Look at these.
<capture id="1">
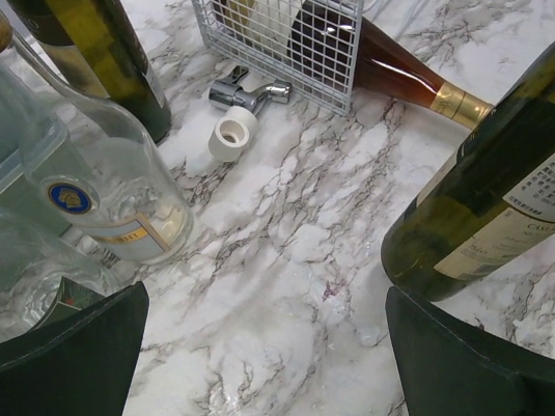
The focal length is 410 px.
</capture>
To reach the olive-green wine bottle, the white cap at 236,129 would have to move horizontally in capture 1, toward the left.
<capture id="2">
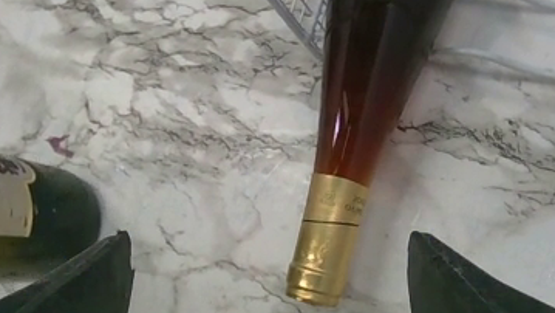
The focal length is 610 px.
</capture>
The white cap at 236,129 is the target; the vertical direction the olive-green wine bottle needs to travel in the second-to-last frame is down.
